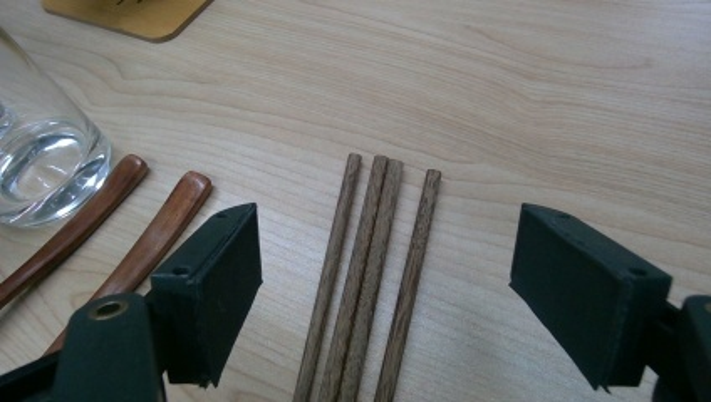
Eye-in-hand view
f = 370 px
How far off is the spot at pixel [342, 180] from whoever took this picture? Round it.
Approximately 7 in.
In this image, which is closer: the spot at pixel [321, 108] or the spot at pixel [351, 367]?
The spot at pixel [351, 367] is closer.
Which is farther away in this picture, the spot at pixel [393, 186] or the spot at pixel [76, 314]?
It would be the spot at pixel [393, 186].
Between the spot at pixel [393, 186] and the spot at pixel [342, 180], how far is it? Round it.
Around 1 in.
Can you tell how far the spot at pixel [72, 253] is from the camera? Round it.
7 in from the camera.
